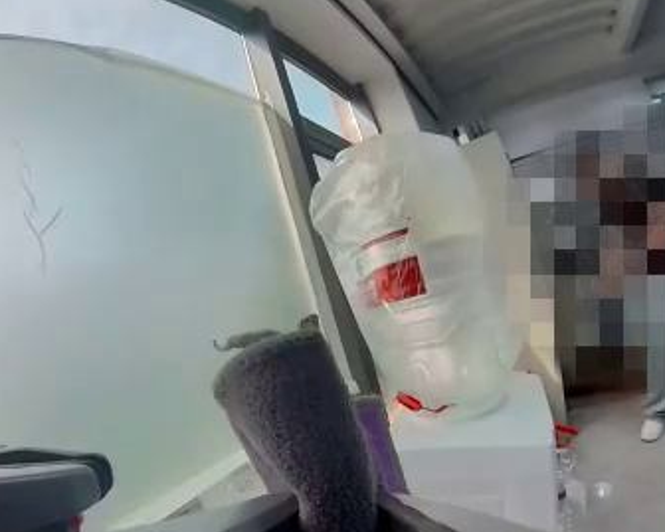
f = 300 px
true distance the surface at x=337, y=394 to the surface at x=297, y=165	1.185 m
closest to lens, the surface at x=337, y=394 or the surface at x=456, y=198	the surface at x=337, y=394
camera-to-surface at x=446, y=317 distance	0.417 m
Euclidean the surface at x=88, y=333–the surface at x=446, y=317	0.692 m
